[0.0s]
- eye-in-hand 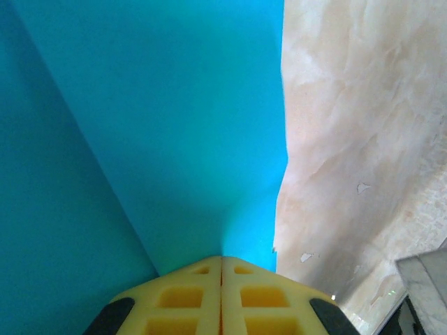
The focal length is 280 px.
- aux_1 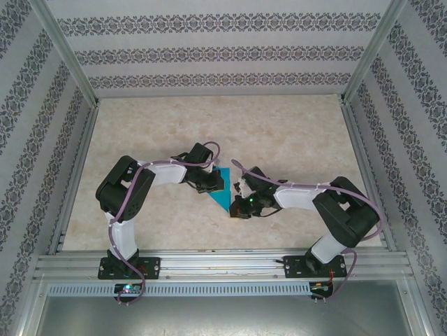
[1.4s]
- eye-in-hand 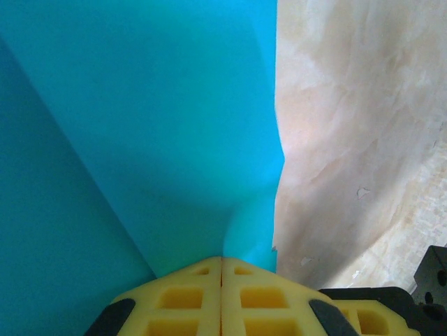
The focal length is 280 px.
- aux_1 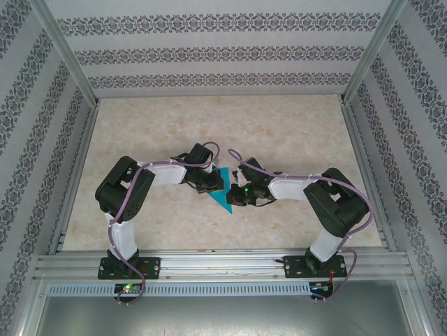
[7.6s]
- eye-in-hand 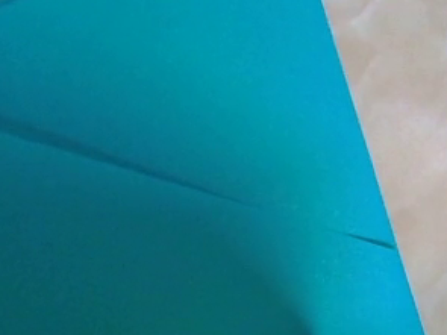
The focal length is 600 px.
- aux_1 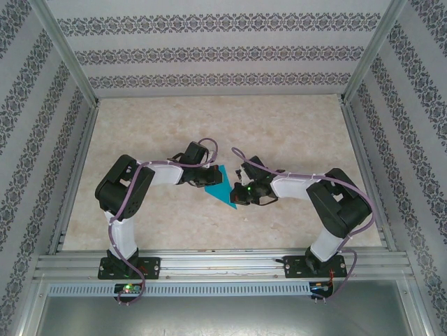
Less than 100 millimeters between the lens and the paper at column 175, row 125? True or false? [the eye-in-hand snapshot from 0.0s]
True
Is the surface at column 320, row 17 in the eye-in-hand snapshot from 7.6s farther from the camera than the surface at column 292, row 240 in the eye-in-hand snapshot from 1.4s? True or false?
False
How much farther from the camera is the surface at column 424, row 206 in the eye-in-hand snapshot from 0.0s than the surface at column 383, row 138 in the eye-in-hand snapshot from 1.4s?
113 millimeters
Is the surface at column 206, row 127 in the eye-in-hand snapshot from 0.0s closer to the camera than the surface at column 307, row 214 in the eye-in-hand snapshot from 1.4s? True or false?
True
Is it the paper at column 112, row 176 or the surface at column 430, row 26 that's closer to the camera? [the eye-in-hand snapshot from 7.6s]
The paper at column 112, row 176
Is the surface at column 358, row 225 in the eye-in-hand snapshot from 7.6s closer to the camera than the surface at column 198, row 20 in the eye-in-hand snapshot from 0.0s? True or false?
False
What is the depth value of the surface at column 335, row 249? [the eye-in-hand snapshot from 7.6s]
88 millimeters
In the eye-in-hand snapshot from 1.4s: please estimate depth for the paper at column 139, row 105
58 millimeters
